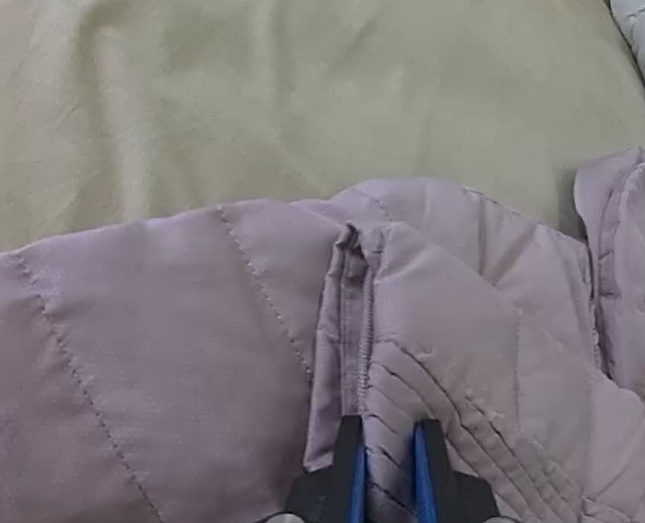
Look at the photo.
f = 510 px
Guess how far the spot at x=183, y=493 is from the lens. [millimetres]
118 millimetres.

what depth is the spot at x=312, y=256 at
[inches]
7.0 inches.

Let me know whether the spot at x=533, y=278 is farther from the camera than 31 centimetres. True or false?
False.

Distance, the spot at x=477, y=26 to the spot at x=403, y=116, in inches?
9.5 inches.

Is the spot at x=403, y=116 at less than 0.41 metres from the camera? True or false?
True.

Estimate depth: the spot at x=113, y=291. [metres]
0.132 metres.

